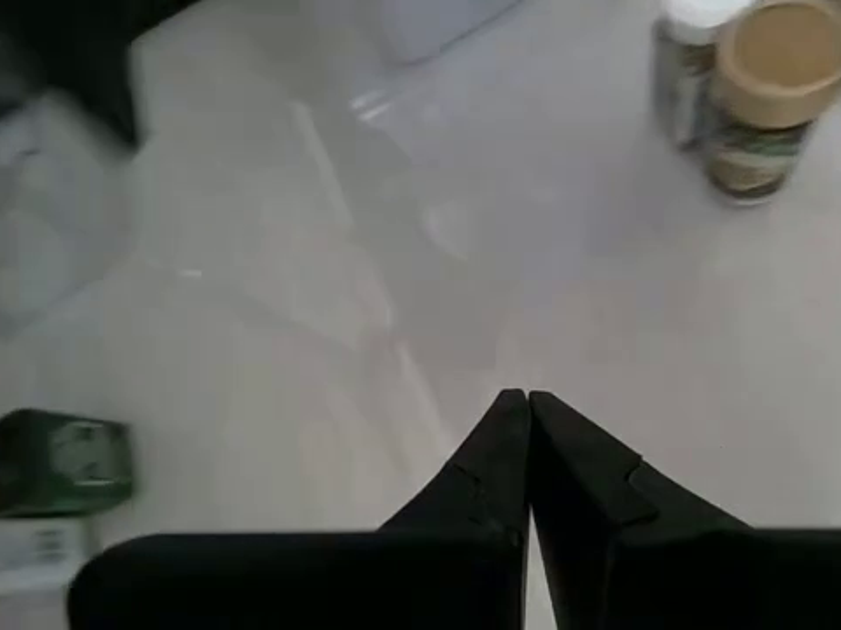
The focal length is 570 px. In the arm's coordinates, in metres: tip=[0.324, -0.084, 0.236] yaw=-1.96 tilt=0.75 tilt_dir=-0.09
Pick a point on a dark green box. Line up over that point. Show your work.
Dark green box: pixel (62, 461)
Spot straight below the gripper: (600, 486)
Error right in the image ≈ -0.321 m
Error up in the image ≈ 0.014 m
Image right, in the arm's axes = (cos(yaw), sin(yaw)) = (cos(-1.96), sin(-1.96)) = (-0.379, -0.925)
Image up, in the arm's axes = (-sin(yaw), cos(yaw)) = (0.925, -0.379)
Move = error right × image right + error up × image up = -0.321 × (-0.379, -0.925) + 0.014 × (0.925, -0.379) = (0.135, 0.292) m
Target = tip + move = (0.324, -0.084) + (0.135, 0.292) = (0.459, 0.208) m
Distance to move = √(0.135² + 0.292²) = 0.322 m
Lined up to begin with (within 0.02 m)? 0.322 ≥ 0.02, so no
